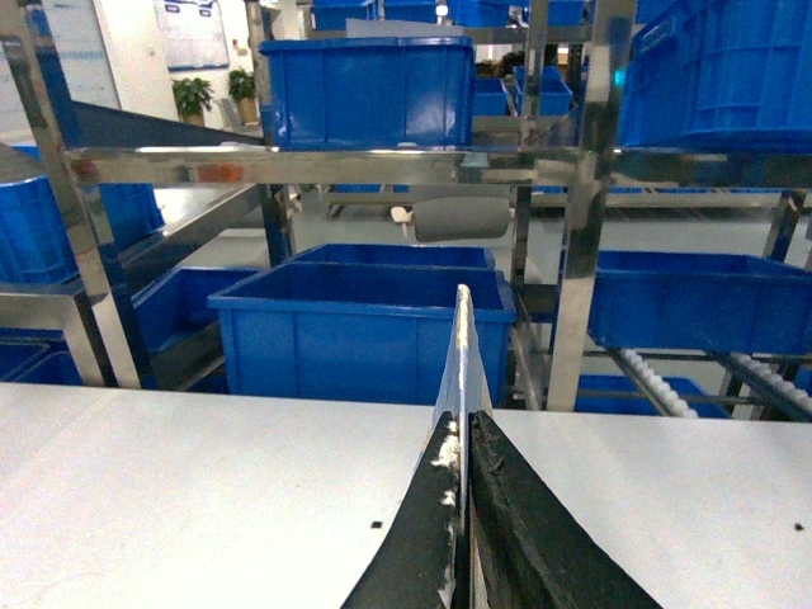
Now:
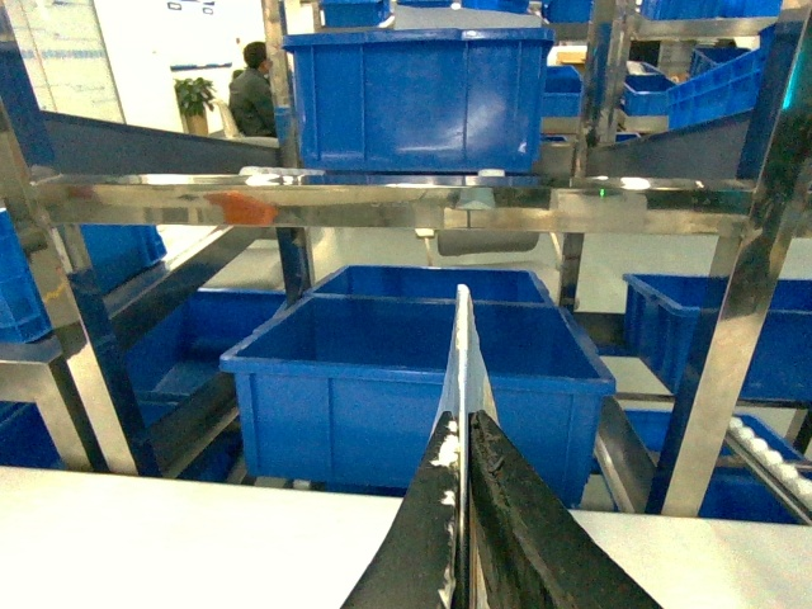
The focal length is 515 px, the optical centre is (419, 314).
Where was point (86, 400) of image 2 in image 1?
[103, 329]
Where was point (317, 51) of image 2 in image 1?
[286, 55]
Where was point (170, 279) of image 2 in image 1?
[170, 242]
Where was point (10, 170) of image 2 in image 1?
[50, 143]
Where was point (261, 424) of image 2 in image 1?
[241, 354]
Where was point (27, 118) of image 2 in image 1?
[63, 106]
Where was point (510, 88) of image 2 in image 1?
[439, 84]
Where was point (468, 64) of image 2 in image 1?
[405, 65]
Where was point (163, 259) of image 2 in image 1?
[161, 229]
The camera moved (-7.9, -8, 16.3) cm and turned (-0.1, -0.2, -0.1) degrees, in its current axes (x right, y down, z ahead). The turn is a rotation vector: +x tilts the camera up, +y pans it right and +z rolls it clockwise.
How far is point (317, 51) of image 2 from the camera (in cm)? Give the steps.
Same point in image 1: (286, 55)
Lens distortion: small
Without the rotation = (286, 55) rotated by (0.1, 0.2, 0.1) degrees = (288, 54)
Disparity in x = 288 - 317 = -29 px
Pixels from centre = 288 - 419 = -131 px
Depth = (focal length * move right - pixels from centre * move ahead) / disparity = (515 * (-7.9) - (-131) * 16.3) / (-29) = (-4068.5 - (-2135.3)) / (-29) = -1933.2 / (-29) = 66.7 cm
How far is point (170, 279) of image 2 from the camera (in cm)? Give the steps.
Same point in image 1: (170, 242)
Lens distortion: small
Without the rotation = (170, 242) rotated by (0.1, 0.2, 0.1) degrees = (172, 241)
Disparity in y = 241 - 279 = -38 px
Pixels from centre = 241 - 314 = -73 px
Depth = (focal length * move down - pixels from centre * move ahead) / disparity = (515 * (-8) - (-73) * 16.3) / (-38) = (-4120 - (-1189.9)) / (-38) = -2930.1 / (-38) = 77.1 cm
